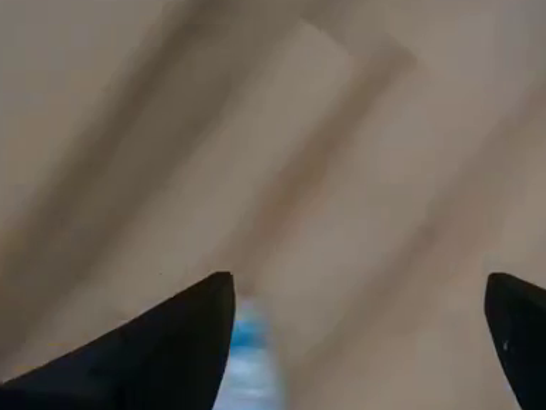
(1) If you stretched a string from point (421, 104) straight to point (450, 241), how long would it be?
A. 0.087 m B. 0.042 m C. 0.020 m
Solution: A
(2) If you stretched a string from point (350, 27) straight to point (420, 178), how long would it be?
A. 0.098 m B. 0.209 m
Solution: A
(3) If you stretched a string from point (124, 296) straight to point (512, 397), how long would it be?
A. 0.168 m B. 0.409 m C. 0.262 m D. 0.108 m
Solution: C
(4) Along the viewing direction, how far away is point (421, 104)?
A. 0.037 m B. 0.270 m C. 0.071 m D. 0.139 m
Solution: B
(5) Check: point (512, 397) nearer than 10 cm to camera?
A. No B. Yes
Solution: A
